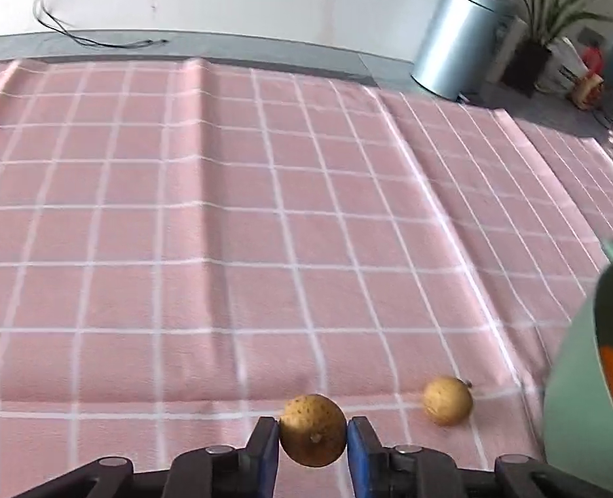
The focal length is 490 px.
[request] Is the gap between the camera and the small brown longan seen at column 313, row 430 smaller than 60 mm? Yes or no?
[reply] No
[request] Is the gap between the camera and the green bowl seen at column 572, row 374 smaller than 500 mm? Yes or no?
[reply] Yes
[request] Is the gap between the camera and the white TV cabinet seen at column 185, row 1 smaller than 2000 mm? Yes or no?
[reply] Yes
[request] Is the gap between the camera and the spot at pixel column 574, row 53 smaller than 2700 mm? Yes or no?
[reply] Yes
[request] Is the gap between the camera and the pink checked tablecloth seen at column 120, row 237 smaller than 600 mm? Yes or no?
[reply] Yes
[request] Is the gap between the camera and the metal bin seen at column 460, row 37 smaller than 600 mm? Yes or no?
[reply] No
